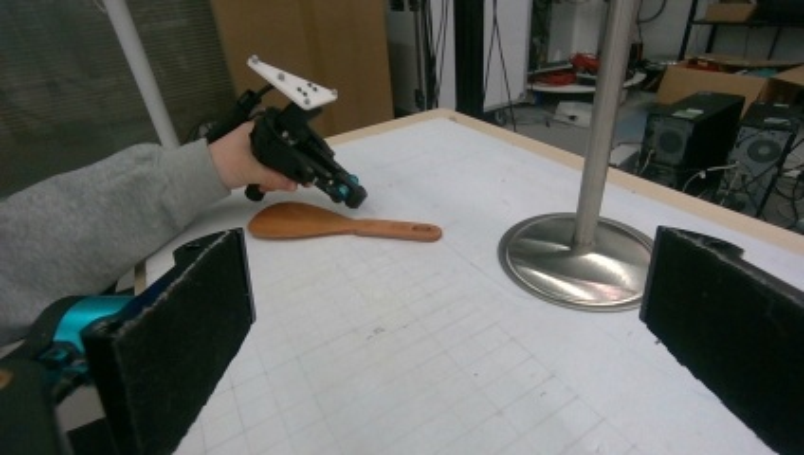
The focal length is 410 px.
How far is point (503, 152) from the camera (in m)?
0.602
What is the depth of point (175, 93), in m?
2.400
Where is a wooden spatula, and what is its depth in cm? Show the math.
Location: (289, 220)
Opposite edges: (251, 220), (431, 224)
Span in pixels = √((431 − 251)² + (224 − 220)²) = 180 px
True span ≈ 20.9 cm
Distance from the camera = focal length × true span / span in pixels = 410 × 20.9 / 180 = 47.6 cm
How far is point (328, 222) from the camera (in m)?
0.460
